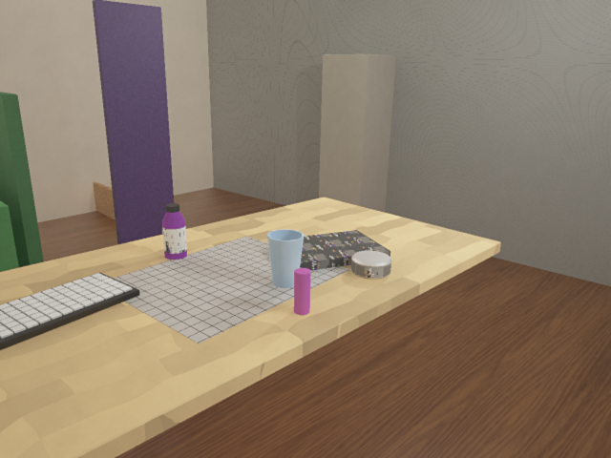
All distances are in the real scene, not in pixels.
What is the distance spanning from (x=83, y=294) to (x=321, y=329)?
0.434 metres

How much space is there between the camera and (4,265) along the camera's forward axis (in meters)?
1.570

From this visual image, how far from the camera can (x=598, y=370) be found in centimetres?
205.7

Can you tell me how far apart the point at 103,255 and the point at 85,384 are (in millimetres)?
505

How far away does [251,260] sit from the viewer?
3.596ft

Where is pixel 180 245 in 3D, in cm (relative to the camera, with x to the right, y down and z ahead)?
(-27.8, 3.7, 108.5)

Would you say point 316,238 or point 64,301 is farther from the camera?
point 316,238

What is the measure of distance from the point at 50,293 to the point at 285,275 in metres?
0.430

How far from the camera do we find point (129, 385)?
0.653 m

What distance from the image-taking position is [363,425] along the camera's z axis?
171.1 centimetres

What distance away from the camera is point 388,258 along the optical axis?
1.029 metres

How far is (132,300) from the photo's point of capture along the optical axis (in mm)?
894

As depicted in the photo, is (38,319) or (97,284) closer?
(38,319)

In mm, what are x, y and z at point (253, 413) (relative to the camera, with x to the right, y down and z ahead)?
(-188, 668, 1757)

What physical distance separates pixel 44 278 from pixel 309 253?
1.801ft

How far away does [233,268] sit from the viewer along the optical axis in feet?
3.433

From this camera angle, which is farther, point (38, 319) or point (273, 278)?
point (273, 278)

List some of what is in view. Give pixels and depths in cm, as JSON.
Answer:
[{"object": "cup", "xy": [284, 256], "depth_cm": 92.8}, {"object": "cylinder", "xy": [302, 291], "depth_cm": 83.7}, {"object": "can", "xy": [370, 264], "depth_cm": 99.6}, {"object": "bottle", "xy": [174, 233], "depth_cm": 106.9}]
